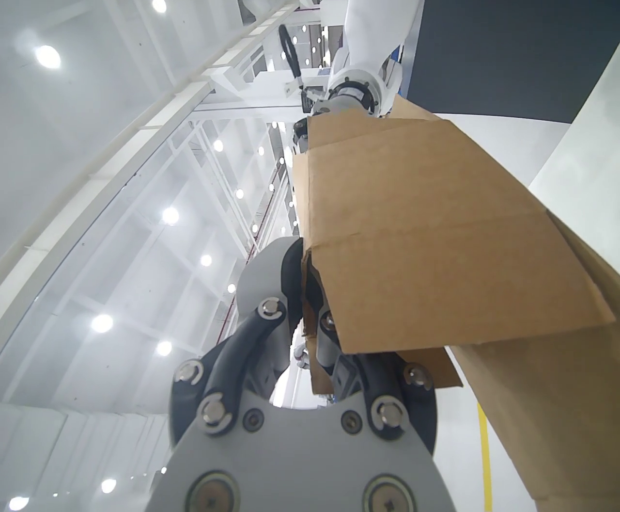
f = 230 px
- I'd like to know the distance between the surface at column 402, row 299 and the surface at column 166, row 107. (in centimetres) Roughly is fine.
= 591
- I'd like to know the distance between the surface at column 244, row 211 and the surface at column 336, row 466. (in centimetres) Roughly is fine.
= 796
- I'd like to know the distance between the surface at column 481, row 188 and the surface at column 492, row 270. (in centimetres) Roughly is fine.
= 4
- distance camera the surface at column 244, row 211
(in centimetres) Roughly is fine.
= 761
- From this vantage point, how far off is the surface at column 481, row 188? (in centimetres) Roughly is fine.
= 9
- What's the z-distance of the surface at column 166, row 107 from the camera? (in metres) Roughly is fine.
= 4.38
